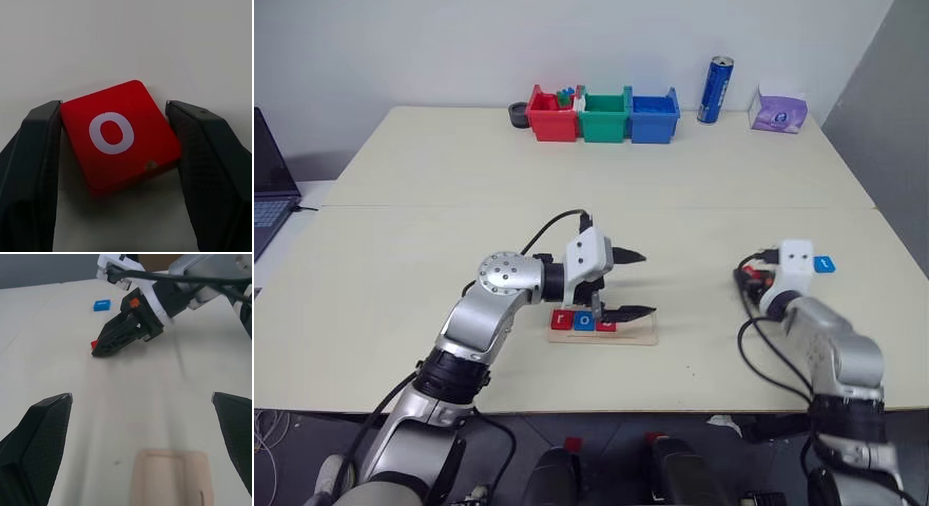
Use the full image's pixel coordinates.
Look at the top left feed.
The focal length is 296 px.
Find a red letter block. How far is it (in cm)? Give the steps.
Pixel: (120, 135)
Edges: (74, 152), (164, 117)
Apparent size = √((164 − 74)² + (152 − 117)²) = 97 px
Real size ≈ 3.1 cm
Depth = focal length × real size / apparent size = 296 × 3.1 / 97 = 9.5 cm
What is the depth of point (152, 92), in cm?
11.6
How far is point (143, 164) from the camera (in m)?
0.089
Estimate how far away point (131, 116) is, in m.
0.097
